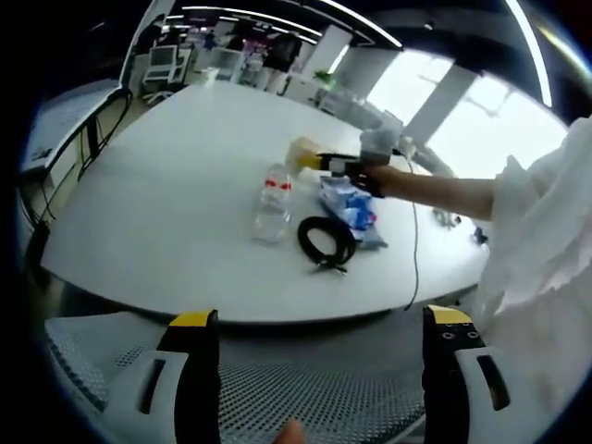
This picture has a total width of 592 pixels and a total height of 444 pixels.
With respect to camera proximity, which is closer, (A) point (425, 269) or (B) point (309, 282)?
(B) point (309, 282)

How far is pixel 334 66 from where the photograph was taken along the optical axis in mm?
4184

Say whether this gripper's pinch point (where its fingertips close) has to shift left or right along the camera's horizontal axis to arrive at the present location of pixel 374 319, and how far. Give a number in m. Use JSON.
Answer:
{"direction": "right", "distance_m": 0.105}

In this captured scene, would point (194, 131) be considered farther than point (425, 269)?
No

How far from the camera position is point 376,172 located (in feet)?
1.176

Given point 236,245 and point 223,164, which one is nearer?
point 236,245

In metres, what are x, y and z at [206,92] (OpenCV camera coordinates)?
(-0.472, -0.588, 0.604)

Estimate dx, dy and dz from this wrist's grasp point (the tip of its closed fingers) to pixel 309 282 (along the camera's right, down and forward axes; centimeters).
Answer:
(-0.6, 3.1, 16.6)

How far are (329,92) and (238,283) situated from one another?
10.780ft

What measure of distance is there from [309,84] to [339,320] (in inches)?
133.03

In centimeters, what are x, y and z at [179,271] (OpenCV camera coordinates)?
(-17.4, 5.5, 20.4)

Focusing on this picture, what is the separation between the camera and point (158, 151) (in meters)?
0.300

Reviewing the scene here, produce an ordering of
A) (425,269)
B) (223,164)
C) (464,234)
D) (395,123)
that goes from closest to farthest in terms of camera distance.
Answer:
(223,164)
(425,269)
(464,234)
(395,123)

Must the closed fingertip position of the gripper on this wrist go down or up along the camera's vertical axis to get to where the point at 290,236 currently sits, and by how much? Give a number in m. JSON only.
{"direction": "up", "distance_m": 0.037}

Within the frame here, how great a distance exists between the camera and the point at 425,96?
2.494 metres

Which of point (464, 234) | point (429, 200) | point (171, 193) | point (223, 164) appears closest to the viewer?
point (171, 193)

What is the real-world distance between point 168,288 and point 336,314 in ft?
0.775

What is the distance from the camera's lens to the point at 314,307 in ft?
0.877

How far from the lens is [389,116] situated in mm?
2047

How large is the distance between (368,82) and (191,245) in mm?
5282

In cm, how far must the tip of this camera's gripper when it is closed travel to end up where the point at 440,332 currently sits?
8.3

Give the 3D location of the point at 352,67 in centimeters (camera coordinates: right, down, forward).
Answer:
(110.0, -471.2, 427.0)

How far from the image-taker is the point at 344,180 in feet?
1.658

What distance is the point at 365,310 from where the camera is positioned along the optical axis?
0.302 m

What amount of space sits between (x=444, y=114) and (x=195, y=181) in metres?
3.280

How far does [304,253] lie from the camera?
323 mm

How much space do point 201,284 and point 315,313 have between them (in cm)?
16.1
